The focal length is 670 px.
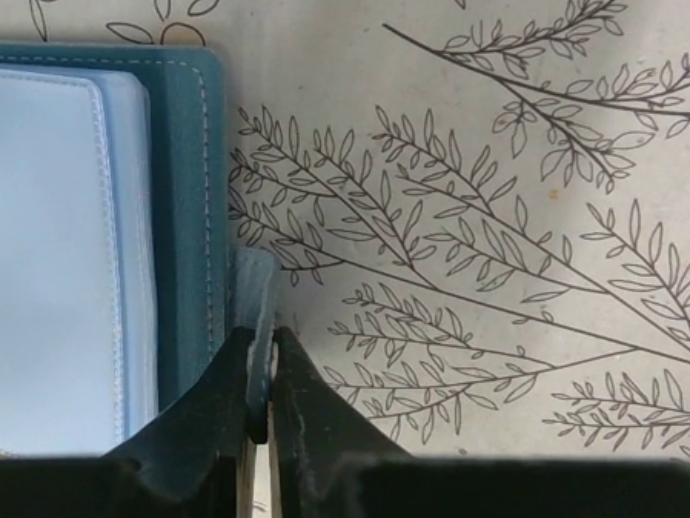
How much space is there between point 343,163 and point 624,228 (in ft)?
0.182

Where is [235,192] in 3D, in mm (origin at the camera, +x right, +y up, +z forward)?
(-24, 14, 141)

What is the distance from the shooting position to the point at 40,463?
0.107 ft

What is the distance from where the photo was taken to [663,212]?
5.23 inches

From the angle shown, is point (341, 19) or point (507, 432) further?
point (507, 432)

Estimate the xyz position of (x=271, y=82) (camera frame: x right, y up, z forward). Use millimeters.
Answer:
(-15, 35, 132)

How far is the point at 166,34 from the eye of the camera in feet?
0.430

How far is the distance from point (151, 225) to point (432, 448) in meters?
0.081

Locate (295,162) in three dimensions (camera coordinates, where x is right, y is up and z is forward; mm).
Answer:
(-10, 20, 137)

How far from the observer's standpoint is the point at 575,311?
5.56 inches

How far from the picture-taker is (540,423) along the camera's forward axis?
151mm

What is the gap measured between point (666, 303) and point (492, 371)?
3.6 centimetres

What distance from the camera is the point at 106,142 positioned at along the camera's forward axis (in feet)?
0.396

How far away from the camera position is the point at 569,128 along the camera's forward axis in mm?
129

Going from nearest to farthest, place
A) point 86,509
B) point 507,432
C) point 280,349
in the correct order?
point 86,509, point 280,349, point 507,432

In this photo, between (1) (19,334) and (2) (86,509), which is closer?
(2) (86,509)

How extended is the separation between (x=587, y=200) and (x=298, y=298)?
62 mm

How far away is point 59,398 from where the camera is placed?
0.488 ft

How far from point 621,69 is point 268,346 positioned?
8.2 cm

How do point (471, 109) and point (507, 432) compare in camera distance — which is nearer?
point (471, 109)

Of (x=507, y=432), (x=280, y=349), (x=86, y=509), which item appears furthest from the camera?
(x=507, y=432)

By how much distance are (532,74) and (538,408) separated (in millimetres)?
70

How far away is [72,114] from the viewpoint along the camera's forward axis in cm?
12.1
